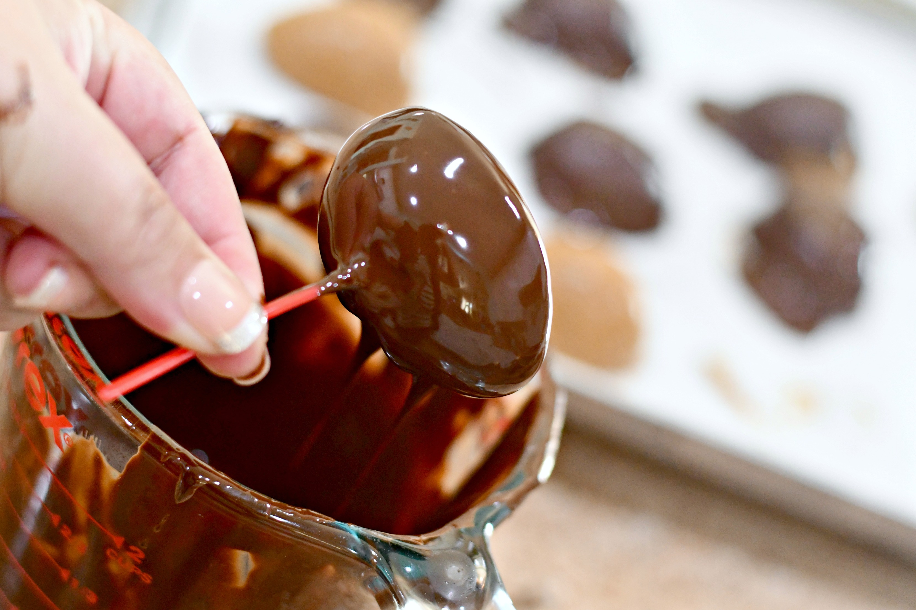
[request] Between the red lollipop stick and the tan almond butter egg at (592, 303), which is at greater depth?
[A] the red lollipop stick
[B] the tan almond butter egg
[reply] B
